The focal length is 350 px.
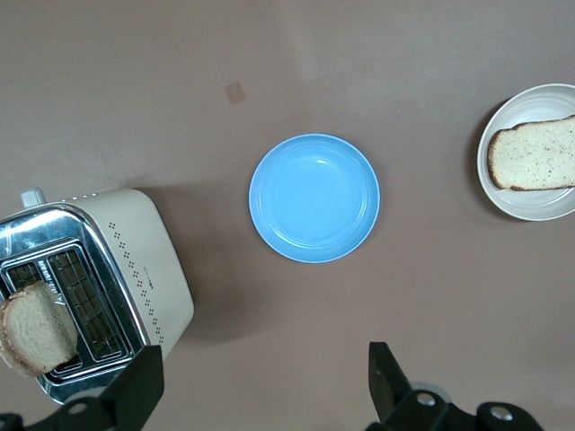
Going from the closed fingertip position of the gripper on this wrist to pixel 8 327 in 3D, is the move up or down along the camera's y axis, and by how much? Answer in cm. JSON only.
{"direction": "down", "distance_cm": 5.2}

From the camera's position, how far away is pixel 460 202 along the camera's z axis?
547 mm

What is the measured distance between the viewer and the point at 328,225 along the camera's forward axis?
0.552 meters

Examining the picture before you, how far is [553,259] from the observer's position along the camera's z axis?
1.834 ft

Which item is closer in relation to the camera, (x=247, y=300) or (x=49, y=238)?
(x=49, y=238)

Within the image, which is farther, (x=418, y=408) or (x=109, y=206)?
(x=109, y=206)

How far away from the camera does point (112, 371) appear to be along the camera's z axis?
0.419 m

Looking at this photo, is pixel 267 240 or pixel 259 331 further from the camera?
pixel 259 331

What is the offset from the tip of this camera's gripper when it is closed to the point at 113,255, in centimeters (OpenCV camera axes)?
(-19.4, -2.0, 23.6)

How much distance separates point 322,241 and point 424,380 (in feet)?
1.021

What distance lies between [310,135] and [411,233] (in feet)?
0.742

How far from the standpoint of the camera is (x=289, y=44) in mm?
512

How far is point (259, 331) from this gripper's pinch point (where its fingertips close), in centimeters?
45.6

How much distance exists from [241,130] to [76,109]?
26.0cm

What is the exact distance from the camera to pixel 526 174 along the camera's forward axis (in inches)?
20.35

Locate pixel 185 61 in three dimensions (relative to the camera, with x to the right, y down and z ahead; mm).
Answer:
(-158, -238, 521)

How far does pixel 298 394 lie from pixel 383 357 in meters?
0.553

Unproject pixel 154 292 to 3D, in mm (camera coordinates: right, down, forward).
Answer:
(-178, 95, 454)

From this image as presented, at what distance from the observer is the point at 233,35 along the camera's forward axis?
512 millimetres

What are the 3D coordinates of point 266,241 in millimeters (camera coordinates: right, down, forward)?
(-37, 35, 546)

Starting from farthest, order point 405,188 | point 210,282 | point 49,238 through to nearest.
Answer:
point 210,282
point 405,188
point 49,238

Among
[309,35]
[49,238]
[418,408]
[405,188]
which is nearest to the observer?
[418,408]

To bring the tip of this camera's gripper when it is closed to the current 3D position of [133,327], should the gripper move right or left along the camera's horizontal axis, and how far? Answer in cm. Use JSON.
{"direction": "left", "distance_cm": 17.5}

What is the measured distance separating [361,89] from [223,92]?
20.9cm

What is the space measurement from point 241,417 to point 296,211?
1.300ft

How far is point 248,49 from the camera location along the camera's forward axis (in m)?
0.515

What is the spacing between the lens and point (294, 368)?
61.0 cm
